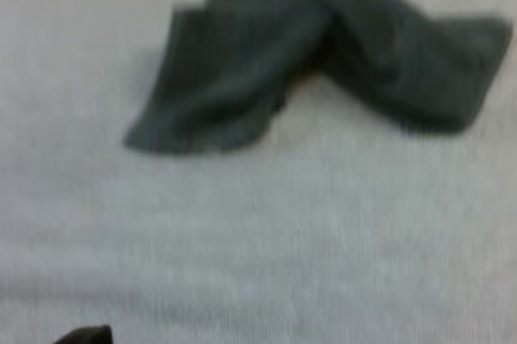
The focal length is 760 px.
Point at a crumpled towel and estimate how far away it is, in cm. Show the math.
Pixel: (309, 53)
Opposite edges: (163, 63), (502, 57)
Size in the image = √((502 − 163)² + (63 − 57)²) = 339 px
True size ≈ 25.4 cm
Depth = focal length × true size ÷ size in the image = 760 × 25.4 ÷ 339 = 56.9 cm
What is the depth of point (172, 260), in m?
0.51
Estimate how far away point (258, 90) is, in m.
0.55
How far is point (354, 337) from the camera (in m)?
0.47
